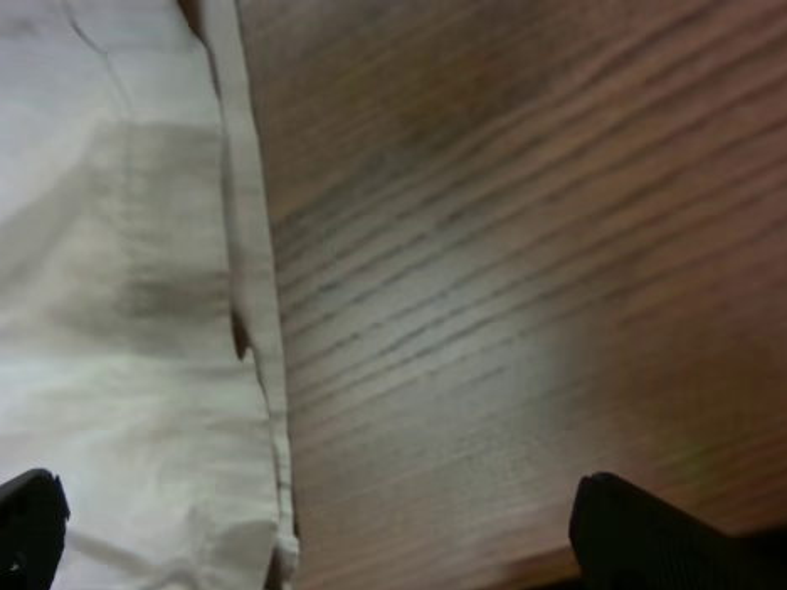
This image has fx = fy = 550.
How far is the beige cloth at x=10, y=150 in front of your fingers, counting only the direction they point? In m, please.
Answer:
0.092
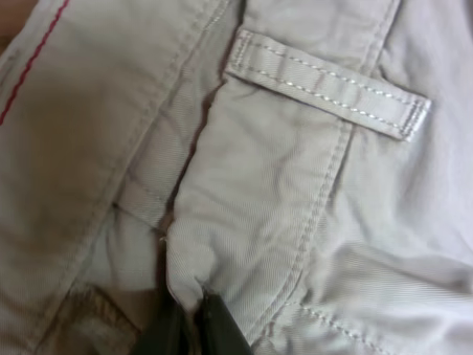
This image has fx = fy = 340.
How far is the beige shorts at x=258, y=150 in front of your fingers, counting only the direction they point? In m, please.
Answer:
0.028
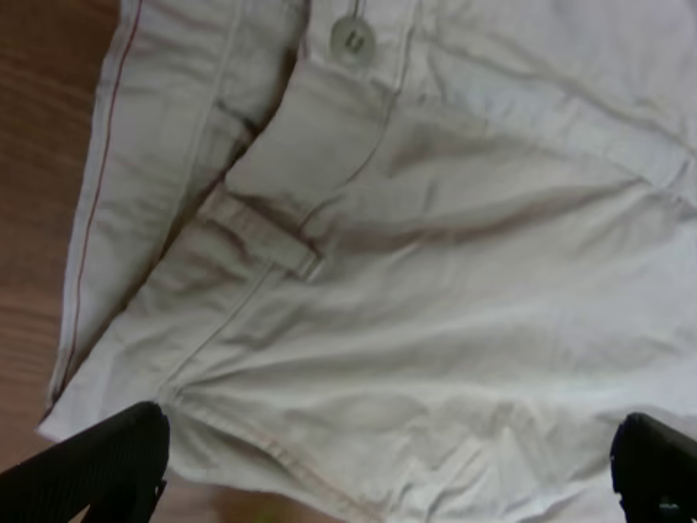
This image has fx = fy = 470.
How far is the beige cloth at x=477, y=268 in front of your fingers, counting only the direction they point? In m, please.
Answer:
0.144
